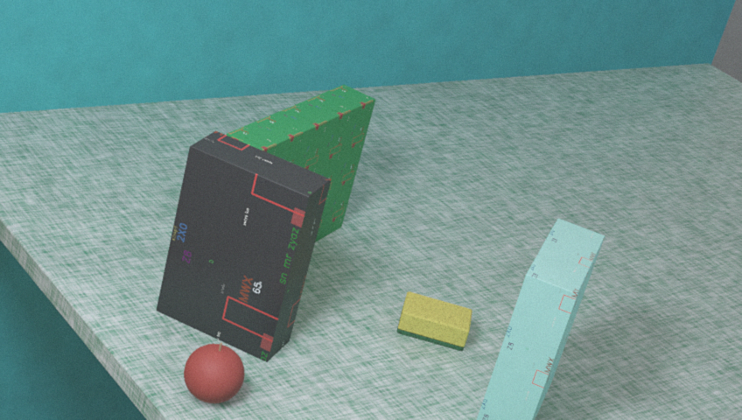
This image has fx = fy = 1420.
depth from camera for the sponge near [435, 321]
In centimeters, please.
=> 182
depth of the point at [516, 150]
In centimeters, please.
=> 245
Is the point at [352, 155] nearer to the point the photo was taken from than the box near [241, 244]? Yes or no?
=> no
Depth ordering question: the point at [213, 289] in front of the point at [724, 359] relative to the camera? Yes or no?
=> yes
